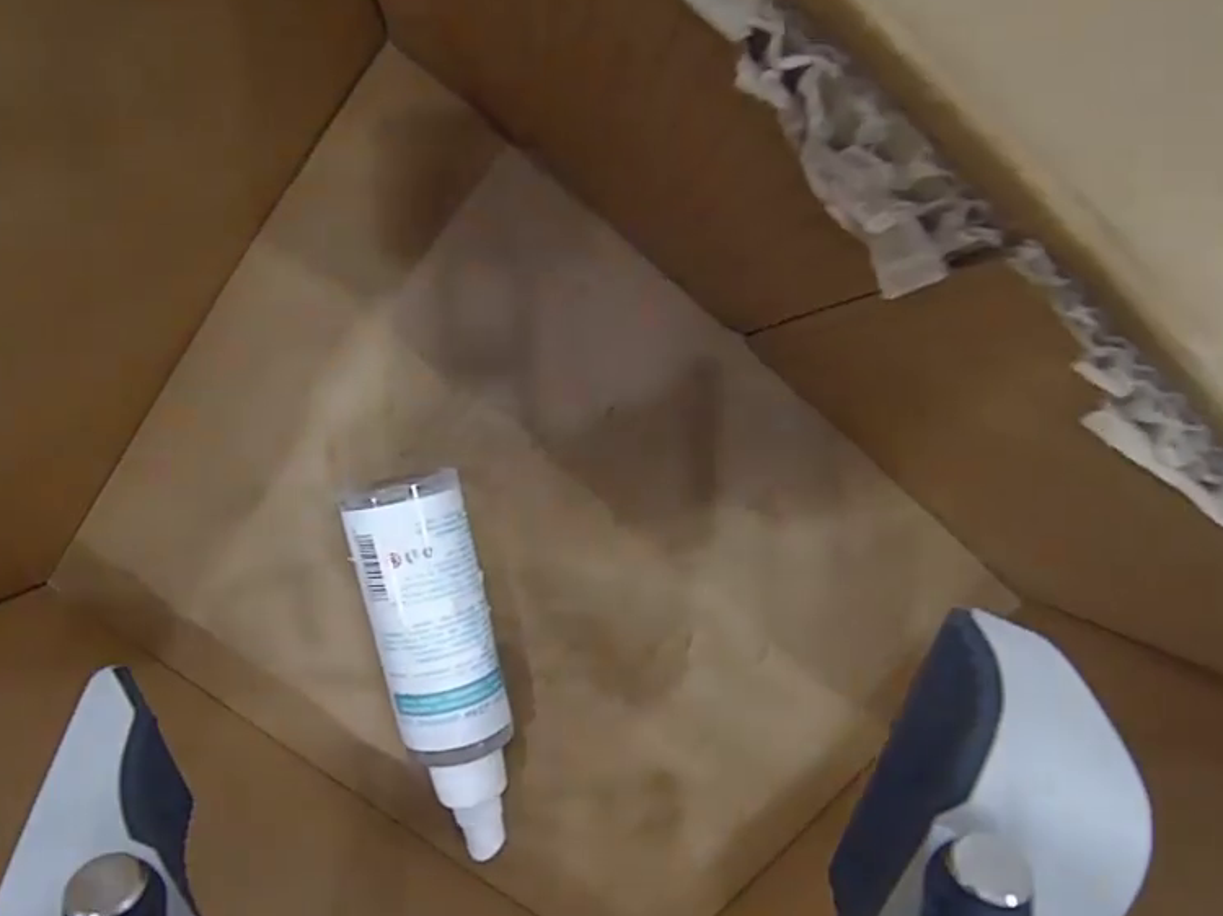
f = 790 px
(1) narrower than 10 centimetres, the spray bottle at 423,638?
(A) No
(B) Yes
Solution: B
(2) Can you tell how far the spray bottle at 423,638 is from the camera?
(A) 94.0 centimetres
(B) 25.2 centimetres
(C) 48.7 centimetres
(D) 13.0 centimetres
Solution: B
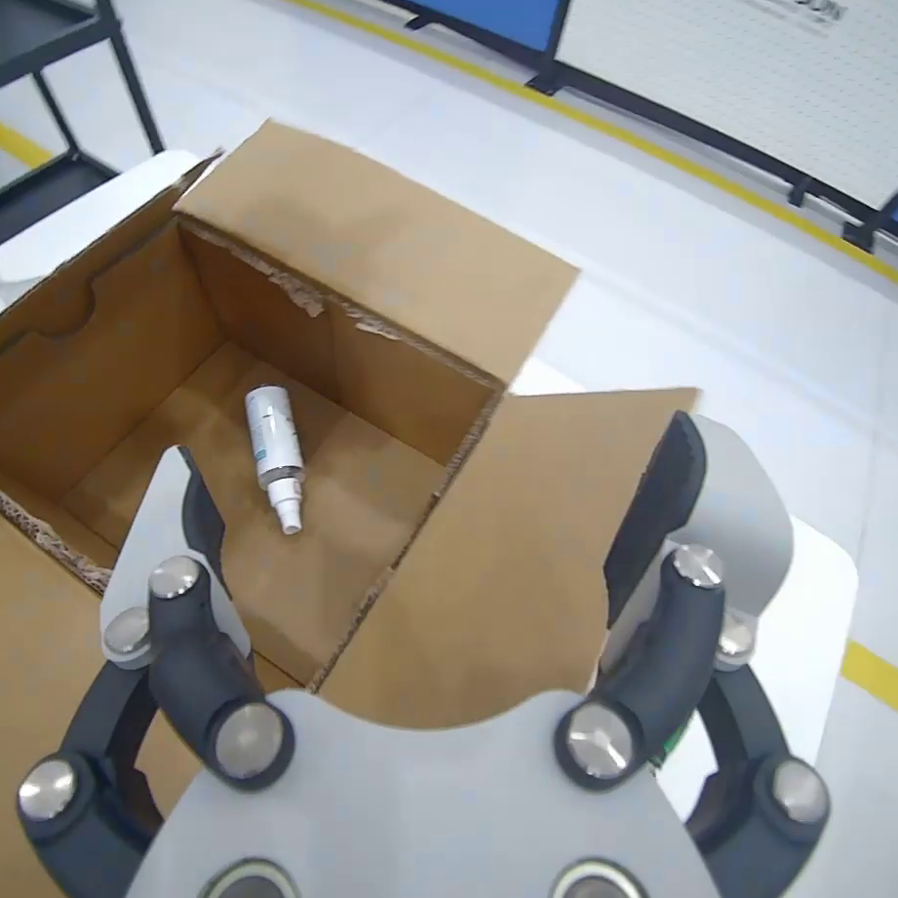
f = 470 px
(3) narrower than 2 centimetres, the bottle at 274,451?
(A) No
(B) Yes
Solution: A
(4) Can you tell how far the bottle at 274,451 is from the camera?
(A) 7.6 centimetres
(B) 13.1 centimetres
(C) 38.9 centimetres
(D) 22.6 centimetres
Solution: C
